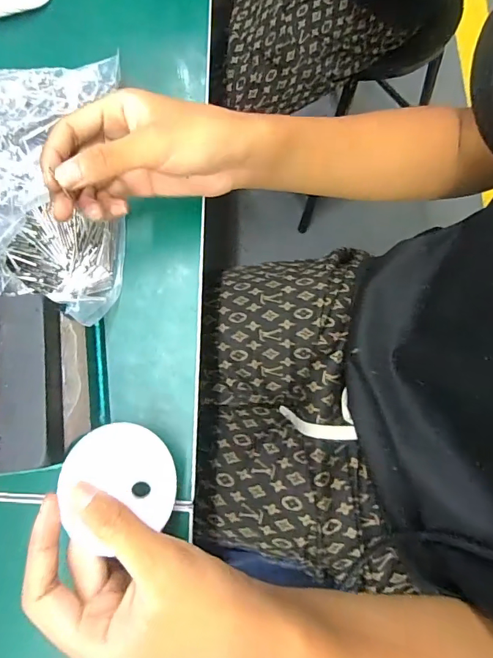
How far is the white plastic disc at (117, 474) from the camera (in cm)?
23.6
